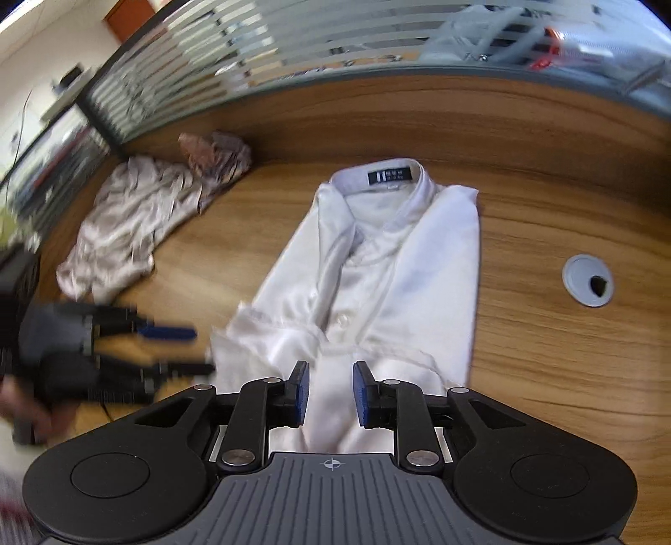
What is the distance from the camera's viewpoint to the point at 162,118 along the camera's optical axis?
21.63 inches

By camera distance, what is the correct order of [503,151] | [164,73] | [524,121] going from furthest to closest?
[164,73], [503,151], [524,121]

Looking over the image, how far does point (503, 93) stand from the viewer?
0.874ft

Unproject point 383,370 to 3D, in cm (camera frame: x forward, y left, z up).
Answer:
(23.2, -3.7, -6.1)

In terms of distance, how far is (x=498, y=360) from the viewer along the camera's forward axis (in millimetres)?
236

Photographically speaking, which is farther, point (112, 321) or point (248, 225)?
point (248, 225)

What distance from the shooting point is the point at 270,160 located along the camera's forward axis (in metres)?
0.530

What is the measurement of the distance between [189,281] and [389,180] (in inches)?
12.25

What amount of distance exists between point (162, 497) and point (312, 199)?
420 millimetres

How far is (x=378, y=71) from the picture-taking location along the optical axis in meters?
0.313

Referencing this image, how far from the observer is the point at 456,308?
262 millimetres

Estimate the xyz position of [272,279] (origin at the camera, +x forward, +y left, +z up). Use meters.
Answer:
(0.353, 0.071, 0.013)

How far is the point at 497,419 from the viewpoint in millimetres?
71

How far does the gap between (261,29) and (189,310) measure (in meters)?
0.406

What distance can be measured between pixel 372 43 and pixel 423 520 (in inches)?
16.60

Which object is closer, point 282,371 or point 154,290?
point 282,371

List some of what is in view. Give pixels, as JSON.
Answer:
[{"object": "grey cable grommet", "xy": [587, 281]}]

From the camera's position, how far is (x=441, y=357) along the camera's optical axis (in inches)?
9.53
